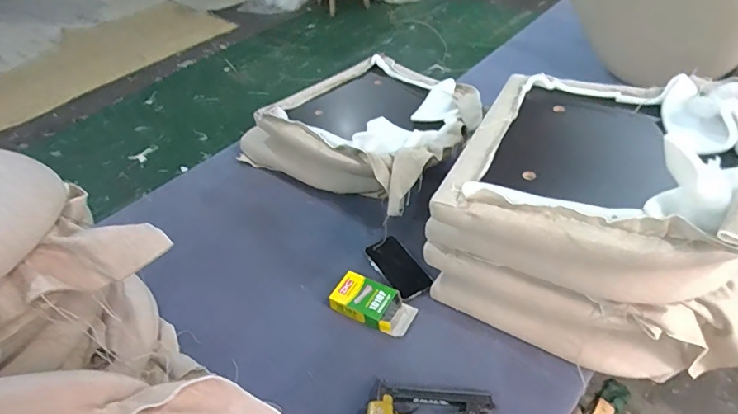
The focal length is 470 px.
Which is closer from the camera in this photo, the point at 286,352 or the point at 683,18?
the point at 286,352

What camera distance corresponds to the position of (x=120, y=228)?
64.4 cm

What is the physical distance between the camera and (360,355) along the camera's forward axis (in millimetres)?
809

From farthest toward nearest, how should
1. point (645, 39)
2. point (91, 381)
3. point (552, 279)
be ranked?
point (645, 39) → point (552, 279) → point (91, 381)

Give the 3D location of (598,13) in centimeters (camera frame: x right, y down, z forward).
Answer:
(70.3, -59.2, 142.3)

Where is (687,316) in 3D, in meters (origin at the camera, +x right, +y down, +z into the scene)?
(0.463, 0.159, 0.676)

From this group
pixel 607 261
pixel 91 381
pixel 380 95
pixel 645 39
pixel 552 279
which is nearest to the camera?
pixel 91 381

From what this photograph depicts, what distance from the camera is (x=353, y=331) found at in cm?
85.7

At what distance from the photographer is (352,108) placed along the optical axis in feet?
3.97

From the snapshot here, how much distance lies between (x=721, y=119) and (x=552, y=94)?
10.87 inches

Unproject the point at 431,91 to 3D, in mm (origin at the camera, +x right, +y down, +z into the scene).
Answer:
(159, -295, 1190)

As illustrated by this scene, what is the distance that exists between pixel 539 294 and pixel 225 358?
0.55 meters

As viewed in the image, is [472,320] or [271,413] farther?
[472,320]

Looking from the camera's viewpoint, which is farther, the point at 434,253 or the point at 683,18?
the point at 683,18

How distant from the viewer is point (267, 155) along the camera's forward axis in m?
1.23

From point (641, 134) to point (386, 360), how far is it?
1.931ft

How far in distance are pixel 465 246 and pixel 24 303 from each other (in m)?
0.63

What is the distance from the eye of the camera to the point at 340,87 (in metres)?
1.22

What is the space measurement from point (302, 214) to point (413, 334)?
446 millimetres

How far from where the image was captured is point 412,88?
122.8cm

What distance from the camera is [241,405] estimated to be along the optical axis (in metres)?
0.55

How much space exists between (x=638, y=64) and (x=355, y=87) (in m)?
0.90

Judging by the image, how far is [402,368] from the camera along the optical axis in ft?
2.60
